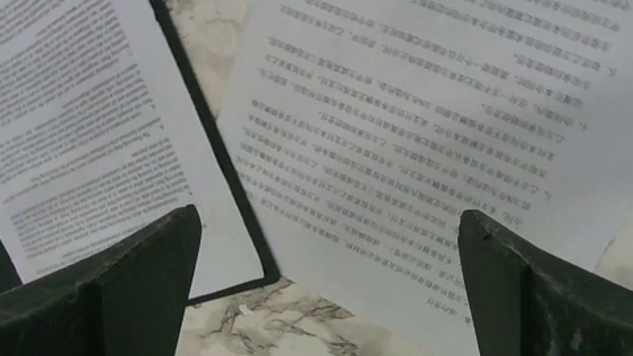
(1) Tell me whether the loose sheet near x=475, y=61 is left or right of the end effector. Answer in a sentence.
Solution: That's right.
(2) Please tell me the depth of the loose sheet near x=475, y=61 as seen from the camera. Tell me briefly.
Solution: Maybe 0.240 m.
(3) The filed sheet near x=53, y=89: left or right of the hand? Tell me briefly.
Solution: Going by the photo, left.
